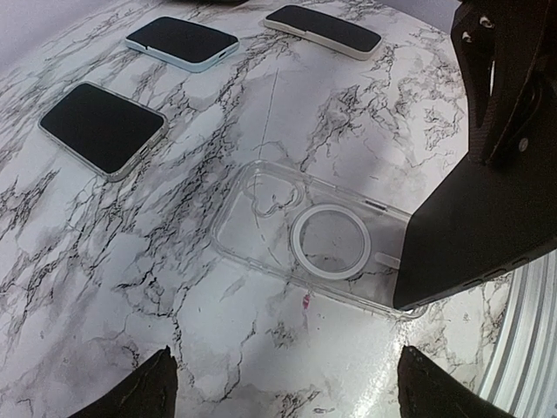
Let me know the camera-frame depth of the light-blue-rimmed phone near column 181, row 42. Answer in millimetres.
288 mm.

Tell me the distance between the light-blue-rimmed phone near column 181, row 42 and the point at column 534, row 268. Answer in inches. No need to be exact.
My estimate is 17 in.

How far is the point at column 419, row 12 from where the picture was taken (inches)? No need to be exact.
Around 17 in.

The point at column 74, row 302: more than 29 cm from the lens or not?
No

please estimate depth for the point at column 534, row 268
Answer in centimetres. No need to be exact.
Roughly 20 cm.

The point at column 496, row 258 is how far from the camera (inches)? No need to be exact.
3 in.

